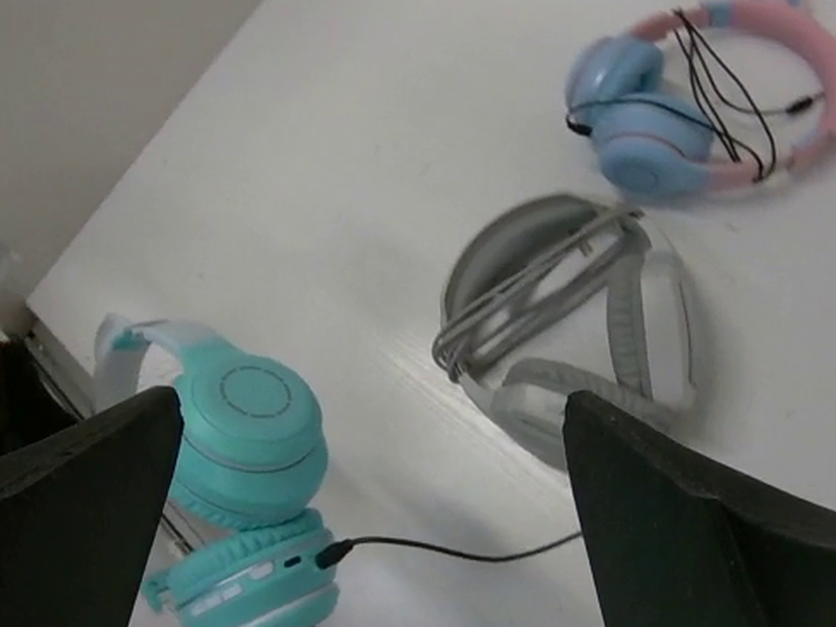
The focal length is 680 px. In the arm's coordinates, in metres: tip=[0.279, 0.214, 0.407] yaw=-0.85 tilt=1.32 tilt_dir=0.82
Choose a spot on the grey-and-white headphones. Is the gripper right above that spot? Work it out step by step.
Grey-and-white headphones: pixel (569, 312)
Where the gripper would land: (597, 553)
Gap right in the image: about 0.001 m
Gap up in the image: about 0.186 m
Image right, in the arm's axes = (cos(yaw), sin(yaw)) = (cos(-0.85), sin(-0.85)) = (0.660, -0.751)
Image up, in the arm's axes = (-sin(yaw), cos(yaw)) = (0.751, 0.660)
Move = gap right * image right + gap up * image up = 0.001 * (0.660, -0.751) + 0.186 * (0.751, 0.660) = (0.140, 0.122) m
New position = tip + move = (0.279, 0.214) + (0.140, 0.122) = (0.419, 0.336) m
Length of the move = sqrt(0.140^2 + 0.122^2) = 0.186 m
Lined up (within 0.02 m)? 0.186 >= 0.02, so no
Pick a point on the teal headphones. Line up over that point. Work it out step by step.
Teal headphones: pixel (245, 492)
Where the gripper would land: (597, 553)
Gap right in the image: about -0.114 m
Gap up in the image: about 0.007 m
Image right, in the arm's axes = (cos(yaw), sin(yaw)) = (cos(-0.85), sin(-0.85)) = (0.660, -0.751)
Image up, in the arm's axes = (-sin(yaw), cos(yaw)) = (0.751, 0.660)
Move = gap right * image right + gap up * image up = -0.114 * (0.660, -0.751) + 0.007 * (0.751, 0.660) = (-0.070, 0.090) m
New position = tip + move = (0.279, 0.214) + (-0.070, 0.090) = (0.209, 0.304) m
Length of the move = sqrt((-0.070)^2 + 0.090^2) = 0.114 m
Lined up to begin with (within 0.02 m)? 0.114 >= 0.02, so no
